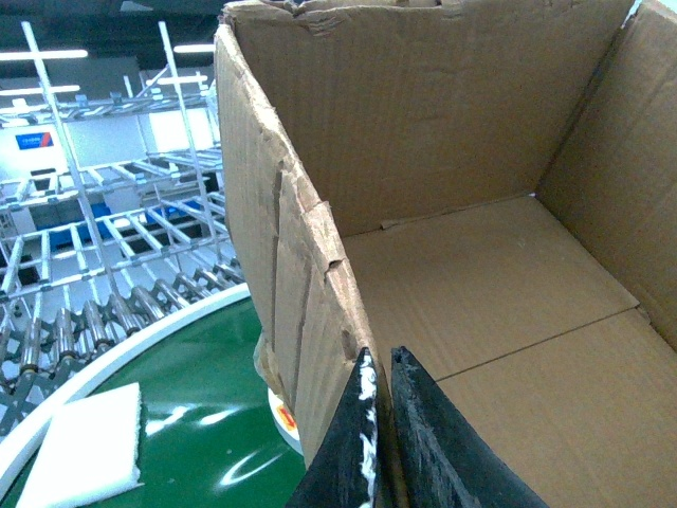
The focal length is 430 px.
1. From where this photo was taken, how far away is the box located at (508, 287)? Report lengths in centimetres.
Approx. 35 cm.
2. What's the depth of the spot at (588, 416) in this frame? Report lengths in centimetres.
Approx. 29 cm.
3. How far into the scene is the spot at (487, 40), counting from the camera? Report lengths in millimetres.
Approx. 272 mm.
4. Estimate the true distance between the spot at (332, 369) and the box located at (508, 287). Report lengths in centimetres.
Approx. 27 cm.
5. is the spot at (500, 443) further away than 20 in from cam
No.
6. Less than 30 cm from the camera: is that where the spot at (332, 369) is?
Yes.
